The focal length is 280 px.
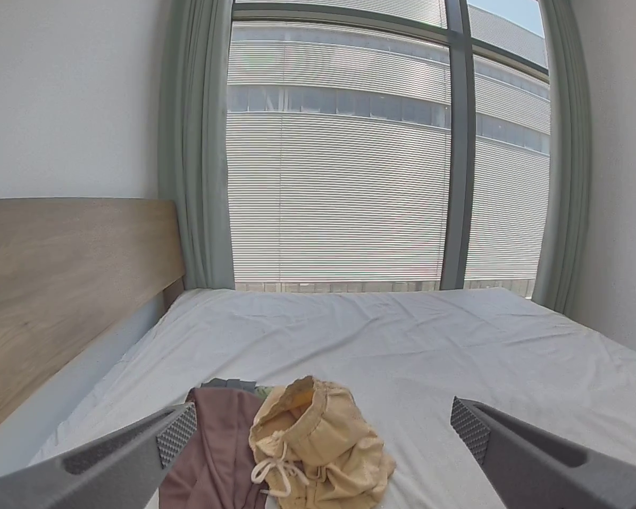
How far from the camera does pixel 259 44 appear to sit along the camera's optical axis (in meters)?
1.38

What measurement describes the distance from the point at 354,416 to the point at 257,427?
17.8 centimetres

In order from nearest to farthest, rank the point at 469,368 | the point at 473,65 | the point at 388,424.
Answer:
the point at 388,424 → the point at 469,368 → the point at 473,65

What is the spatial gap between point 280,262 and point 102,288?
38.73 inches

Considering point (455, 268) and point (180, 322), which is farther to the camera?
point (455, 268)

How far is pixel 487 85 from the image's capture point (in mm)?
1496

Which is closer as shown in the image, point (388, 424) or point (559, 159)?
point (388, 424)

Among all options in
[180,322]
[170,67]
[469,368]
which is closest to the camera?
[469,368]

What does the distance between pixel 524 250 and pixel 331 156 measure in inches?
58.63

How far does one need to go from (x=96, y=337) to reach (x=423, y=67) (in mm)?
2124

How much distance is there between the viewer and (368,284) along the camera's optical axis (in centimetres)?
166.3

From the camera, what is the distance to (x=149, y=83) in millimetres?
1047

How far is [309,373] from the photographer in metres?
0.73

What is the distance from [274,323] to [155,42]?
1449mm

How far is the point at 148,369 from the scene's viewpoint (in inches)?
26.26

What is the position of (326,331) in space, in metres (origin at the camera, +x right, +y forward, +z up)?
(0.031, 0.999, -0.285)

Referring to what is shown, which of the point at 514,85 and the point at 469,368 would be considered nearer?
the point at 469,368

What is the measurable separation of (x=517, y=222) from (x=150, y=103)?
2.29m

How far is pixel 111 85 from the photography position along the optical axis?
2.496ft

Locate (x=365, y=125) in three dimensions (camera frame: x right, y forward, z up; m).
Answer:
(0.278, 1.523, 0.757)

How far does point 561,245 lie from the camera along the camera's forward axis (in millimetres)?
1529

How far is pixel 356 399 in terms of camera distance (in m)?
0.62

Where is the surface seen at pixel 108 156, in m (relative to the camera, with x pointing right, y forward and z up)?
(-0.749, 0.812, 0.360)
